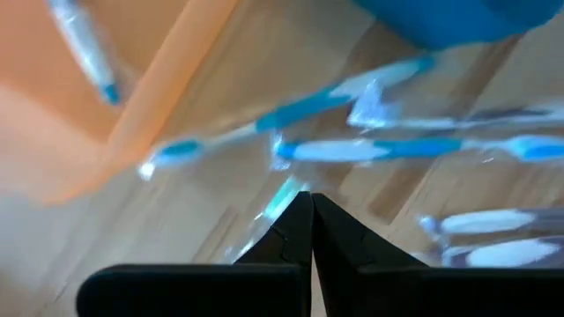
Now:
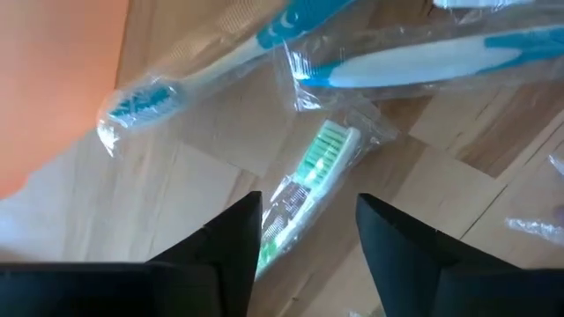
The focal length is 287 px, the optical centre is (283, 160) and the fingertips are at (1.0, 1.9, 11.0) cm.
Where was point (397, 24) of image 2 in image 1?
[335, 127]
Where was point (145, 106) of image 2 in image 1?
[180, 152]
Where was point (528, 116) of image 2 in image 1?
[402, 187]
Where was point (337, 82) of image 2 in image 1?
[297, 155]
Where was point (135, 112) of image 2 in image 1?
[170, 154]
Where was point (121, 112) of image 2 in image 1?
[164, 152]
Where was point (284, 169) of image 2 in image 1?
[257, 208]
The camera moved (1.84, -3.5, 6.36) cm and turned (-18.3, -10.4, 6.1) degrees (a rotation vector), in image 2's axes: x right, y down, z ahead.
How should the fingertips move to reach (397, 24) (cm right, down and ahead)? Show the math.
Match in image 1: (335, 127)
Lens distortion: small, but the point shifts too little to triangulate reliably
Depth: about 10.3 cm
Right of the camera = (x - centre x) * depth / focal length = (397 - 283) * 10.3 / 287 = 4.1 cm
Down from the camera = (y - centre y) * depth / focal length = (24 - 160) * 10.3 / 287 = -4.9 cm
Offset = (right, down, depth) - fingertips = (4.1, -4.9, 10.3) - (1.0, 1.9, 11.0) = (3.1, -6.8, -0.7) cm
If I closed now, would that point be between the fingertips? no
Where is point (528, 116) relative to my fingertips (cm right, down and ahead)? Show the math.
Match in image 1: (402, 187)
Lens distortion: small
With the camera's turn undone = (402, 187) rotated by (18.3, 10.4, -6.1) degrees = (471, 74)
Parallax in x = 471 - 528 = -57 px
Pixels from centre = 471 - 283 = 188 px
Depth = (focal length * move right - pixels from centre * move ahead) / parallax = (287 * 1.84 - 188 * 6.36) / (-57) = (528.08 - 1195.68) / (-57) = -667.6 / (-57) = 11.7 cm
Right of the camera: about 10.1 cm
Down from the camera: about -1.9 cm
Offset = (right, down, depth) - fingertips = (10.1, -1.9, 11.7) - (1.0, 1.9, 11.0) = (9.1, -3.8, 0.7) cm
If I closed now, would that point be between the fingertips? no
